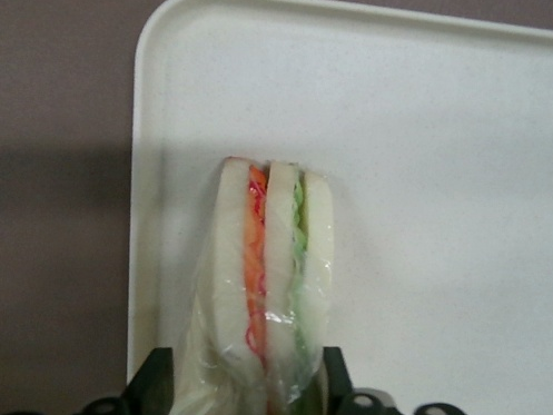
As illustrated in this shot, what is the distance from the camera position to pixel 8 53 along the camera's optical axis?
0.636 feet

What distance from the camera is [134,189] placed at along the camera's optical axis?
7.97 inches

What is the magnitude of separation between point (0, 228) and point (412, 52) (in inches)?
8.24

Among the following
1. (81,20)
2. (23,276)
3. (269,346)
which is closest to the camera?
(269,346)

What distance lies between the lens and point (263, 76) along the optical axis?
198 mm

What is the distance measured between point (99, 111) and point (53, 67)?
0.087 feet

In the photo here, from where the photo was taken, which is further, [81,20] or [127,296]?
[127,296]

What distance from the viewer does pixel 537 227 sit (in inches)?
8.54

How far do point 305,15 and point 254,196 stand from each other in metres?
0.089

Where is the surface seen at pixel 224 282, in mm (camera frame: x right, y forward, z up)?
(-18, 153, -26)

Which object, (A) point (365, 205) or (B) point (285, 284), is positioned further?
(A) point (365, 205)

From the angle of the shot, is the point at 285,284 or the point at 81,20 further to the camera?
the point at 81,20

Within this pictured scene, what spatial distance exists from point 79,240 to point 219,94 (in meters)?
0.096

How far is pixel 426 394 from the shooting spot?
23.3 cm

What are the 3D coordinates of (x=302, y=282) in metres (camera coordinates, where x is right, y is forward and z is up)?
(0.009, 0.154, -0.026)

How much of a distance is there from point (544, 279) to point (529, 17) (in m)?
0.135

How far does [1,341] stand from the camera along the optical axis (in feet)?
0.719

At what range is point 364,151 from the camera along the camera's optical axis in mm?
206

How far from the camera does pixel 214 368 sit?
15.1 centimetres

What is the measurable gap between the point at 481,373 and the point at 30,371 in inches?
9.20

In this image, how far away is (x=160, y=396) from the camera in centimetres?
13.7

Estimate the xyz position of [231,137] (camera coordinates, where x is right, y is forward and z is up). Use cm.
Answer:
(-2.0, 20.3, 3.3)

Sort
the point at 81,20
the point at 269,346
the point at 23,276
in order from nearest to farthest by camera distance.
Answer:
1. the point at 269,346
2. the point at 81,20
3. the point at 23,276
